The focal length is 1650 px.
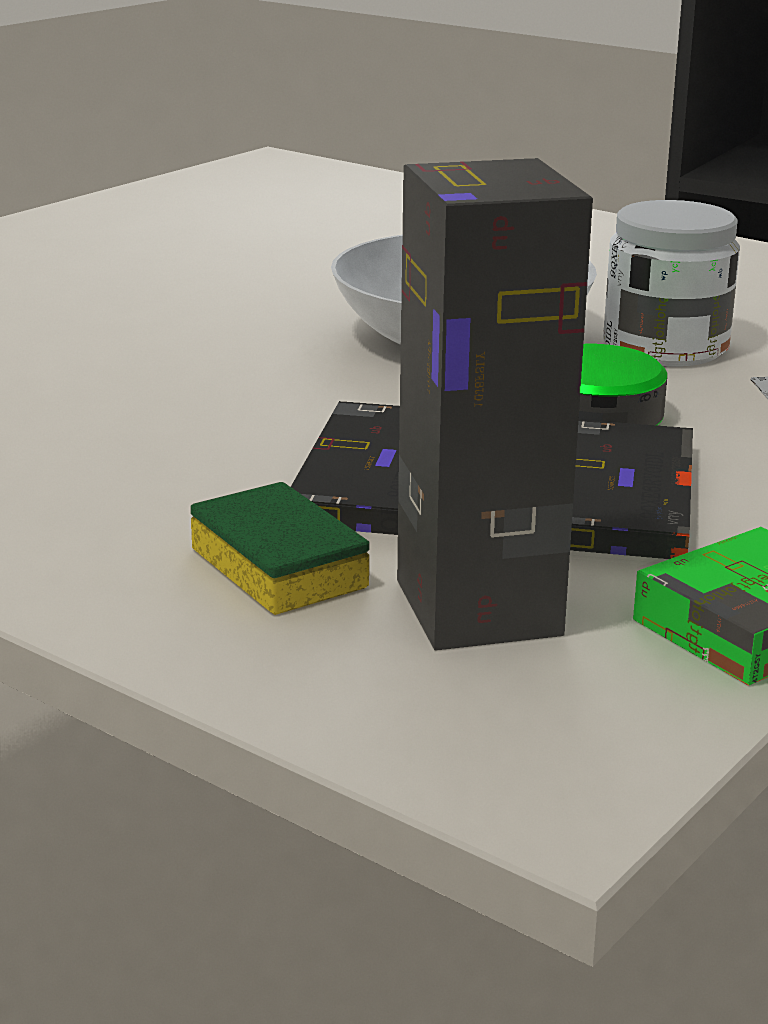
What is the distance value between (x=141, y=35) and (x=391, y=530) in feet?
17.849

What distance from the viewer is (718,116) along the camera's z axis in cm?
211.3

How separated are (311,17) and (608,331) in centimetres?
555.4

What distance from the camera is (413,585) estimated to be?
80.1 cm

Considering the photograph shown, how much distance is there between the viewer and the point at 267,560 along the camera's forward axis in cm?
79.7

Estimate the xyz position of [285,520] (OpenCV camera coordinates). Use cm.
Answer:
(-5.0, 0.4, 83.8)

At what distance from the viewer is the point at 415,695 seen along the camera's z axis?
737 mm

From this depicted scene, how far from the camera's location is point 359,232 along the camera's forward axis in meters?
1.421

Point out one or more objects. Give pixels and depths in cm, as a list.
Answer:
- sponge [280, 547]: 81.0 cm

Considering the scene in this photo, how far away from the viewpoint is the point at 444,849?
0.645 meters

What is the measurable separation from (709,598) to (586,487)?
15.7 centimetres

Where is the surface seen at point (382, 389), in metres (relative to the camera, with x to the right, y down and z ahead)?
(-0.001, -0.080, 1.081)

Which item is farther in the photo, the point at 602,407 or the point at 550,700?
the point at 602,407

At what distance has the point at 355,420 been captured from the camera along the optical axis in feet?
3.252

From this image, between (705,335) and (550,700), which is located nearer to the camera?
(550,700)

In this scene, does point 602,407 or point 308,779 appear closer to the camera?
point 308,779

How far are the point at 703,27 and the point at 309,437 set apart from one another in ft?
3.961

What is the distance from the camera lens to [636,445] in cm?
96.1
